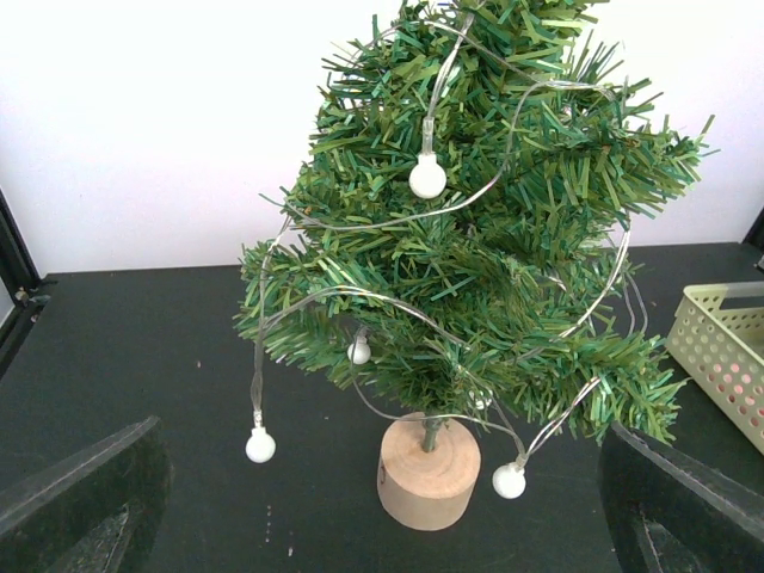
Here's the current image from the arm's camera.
(1) Answer farther or closer: relative to the camera, which way must the white bulb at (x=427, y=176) move to reach the wooden disc?
Solution: farther
(2) Which vertical direction in the frame gets the white bulb over to the wooden disc?
Solution: down
(3) Is the white bulb too wide to fit in the gripper, which opens to 0.03 meters? True or false?
Solution: false
